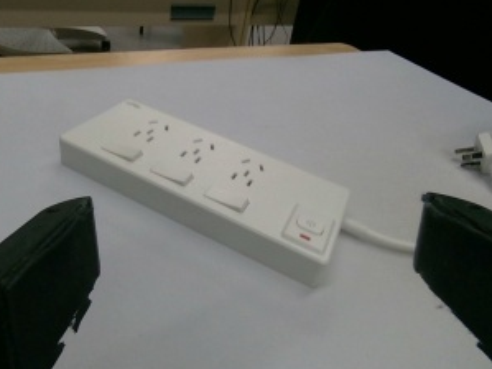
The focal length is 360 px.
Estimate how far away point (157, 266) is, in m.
0.225
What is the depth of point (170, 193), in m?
0.245
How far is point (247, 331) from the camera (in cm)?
20.0
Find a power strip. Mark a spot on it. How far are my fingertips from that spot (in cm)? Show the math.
Where the fingertips would meet: at (249, 213), depth ≈ 11.4 cm
Power strip: at (269, 210), depth ≈ 24.4 cm
Forward = object depth − fingertip depth = 24.4 − 11.4 = 13.0 cm
Right of the fingertips ≈ 2.4 cm
Down from the fingertips ≈ 0.6 cm
Total distance = √(forward² + right² + down²) = √(13.0² + 2.4² + 0.6²) = 13.2 cm
